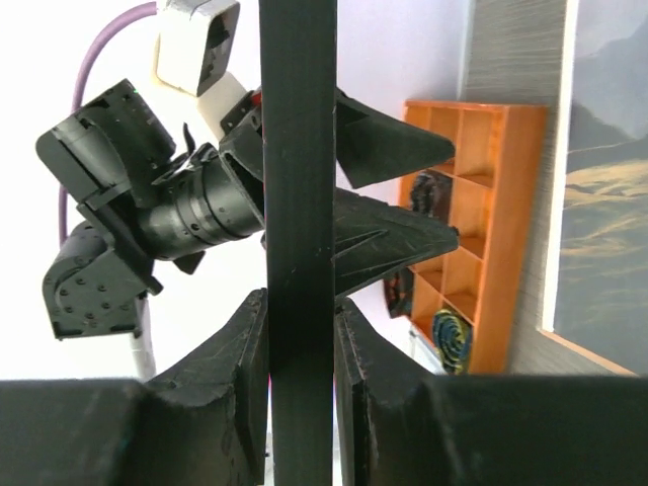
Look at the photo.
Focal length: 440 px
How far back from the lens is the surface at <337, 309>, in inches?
The surface at <337, 309> has a depth from the camera of 5 inches.
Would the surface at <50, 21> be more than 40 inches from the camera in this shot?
No.
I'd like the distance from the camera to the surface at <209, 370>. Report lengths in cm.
From where the picture was taken, the surface at <209, 370> is about 8 centimeters away.
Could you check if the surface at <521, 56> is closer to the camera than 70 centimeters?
Yes.
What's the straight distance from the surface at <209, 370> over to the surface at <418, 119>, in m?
Between the surface at <209, 370> and the surface at <418, 119>, the distance is 0.64 meters.
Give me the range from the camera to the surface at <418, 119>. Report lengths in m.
The surface at <418, 119> lies at roughly 0.66 meters from the camera.
